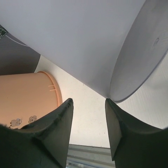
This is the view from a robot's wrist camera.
* **depth at the container at pixel (83,39):** 0.114 m
* **gripper lateral delta to the container at pixel (83,39):** 0.004 m to the left
